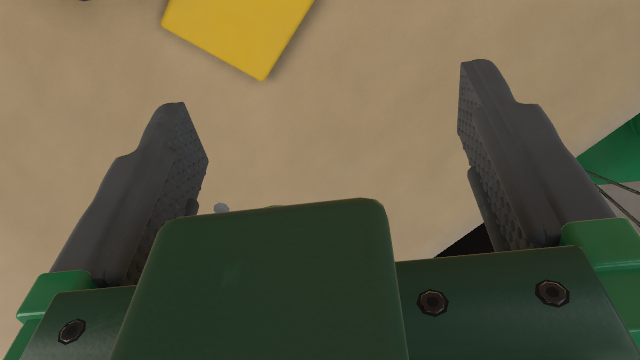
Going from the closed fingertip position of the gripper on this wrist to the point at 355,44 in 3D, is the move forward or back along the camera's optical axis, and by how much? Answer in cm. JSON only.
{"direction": "forward", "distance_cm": 15.1}

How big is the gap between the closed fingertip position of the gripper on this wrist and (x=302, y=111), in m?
0.191

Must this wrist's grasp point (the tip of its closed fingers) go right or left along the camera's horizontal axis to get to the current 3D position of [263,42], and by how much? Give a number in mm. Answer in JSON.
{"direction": "left", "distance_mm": 40}

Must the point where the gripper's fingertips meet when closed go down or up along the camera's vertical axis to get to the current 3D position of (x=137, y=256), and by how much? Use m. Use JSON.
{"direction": "down", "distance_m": 0.043}

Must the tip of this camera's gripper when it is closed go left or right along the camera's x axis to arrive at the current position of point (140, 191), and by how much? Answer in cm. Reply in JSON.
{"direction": "left", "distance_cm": 5.0}

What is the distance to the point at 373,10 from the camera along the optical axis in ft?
0.957

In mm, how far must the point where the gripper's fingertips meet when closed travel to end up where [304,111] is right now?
191

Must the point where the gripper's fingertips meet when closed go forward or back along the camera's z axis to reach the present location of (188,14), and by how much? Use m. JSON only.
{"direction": "forward", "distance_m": 0.130}

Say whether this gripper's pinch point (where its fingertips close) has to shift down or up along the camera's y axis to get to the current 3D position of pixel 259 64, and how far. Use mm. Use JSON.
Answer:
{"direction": "up", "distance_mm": 59}

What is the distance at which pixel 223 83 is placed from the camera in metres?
0.328

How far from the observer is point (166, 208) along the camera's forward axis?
13.1cm

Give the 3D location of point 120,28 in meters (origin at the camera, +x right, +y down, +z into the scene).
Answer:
(-0.138, -0.105, 0.300)

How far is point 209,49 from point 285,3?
63mm

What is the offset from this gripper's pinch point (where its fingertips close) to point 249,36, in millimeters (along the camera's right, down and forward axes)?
(-49, -75, 140)

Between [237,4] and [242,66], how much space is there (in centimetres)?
4.4

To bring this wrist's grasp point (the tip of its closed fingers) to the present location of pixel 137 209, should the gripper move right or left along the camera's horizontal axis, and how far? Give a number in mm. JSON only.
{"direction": "left", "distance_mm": 49}

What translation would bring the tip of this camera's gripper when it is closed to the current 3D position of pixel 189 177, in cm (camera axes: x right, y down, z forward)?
(-4.6, 2.2, -0.6)

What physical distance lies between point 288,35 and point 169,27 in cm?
8.0

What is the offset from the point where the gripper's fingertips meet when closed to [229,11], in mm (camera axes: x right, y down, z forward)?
(-61, -88, 129)

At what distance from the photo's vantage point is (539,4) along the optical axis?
288 millimetres
